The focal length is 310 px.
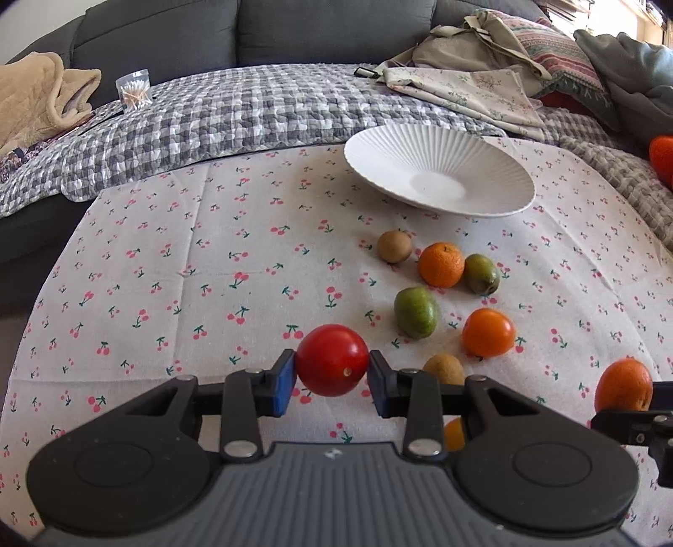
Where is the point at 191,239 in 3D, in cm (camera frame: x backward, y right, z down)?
(-28.3, -13.8, -4.3)

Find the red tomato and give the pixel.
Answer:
(332, 360)

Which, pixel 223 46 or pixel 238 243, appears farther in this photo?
pixel 223 46

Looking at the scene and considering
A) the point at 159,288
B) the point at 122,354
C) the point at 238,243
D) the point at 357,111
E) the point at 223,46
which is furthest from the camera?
the point at 223,46

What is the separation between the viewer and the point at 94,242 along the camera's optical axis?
0.941 ft

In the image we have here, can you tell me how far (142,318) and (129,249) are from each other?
0.340ft

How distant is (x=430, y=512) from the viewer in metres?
0.042

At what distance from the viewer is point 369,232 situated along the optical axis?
0.922 feet

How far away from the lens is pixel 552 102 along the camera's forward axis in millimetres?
533

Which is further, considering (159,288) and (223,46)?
(223,46)

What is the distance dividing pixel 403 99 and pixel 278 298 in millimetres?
402

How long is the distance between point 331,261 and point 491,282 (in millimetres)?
131

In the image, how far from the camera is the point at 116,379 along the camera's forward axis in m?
0.181

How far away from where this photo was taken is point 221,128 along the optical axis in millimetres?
383

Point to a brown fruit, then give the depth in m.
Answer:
(444, 369), 0.167 m

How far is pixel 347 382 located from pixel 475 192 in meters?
0.286

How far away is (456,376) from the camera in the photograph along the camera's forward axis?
0.165 m

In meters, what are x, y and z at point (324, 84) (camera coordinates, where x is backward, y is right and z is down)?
(-0.468, -0.013, -0.346)

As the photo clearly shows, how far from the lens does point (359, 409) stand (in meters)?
0.177
